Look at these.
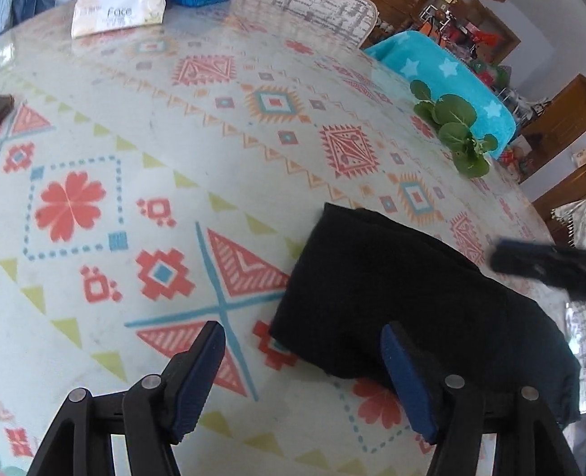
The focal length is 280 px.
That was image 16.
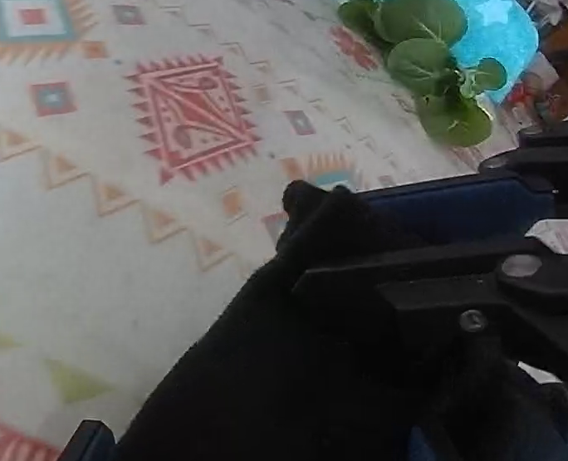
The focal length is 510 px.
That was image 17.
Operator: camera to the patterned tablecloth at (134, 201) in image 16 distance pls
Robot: From the lens, the patterned tablecloth at (134, 201) in image 16 is about 15.7cm away.
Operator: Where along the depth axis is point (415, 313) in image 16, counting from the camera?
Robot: Seen from the camera, point (415, 313) in image 16 lies at a depth of 18.3cm.
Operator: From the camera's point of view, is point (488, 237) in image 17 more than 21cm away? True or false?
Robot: false
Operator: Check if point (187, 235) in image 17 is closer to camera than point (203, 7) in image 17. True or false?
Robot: true
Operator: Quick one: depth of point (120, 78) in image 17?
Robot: Point (120, 78) in image 17 has a depth from the camera of 21.7cm.
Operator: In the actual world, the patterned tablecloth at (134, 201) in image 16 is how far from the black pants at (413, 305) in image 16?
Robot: Straight-line distance, the patterned tablecloth at (134, 201) in image 16 to the black pants at (413, 305) in image 16: 20.6cm.
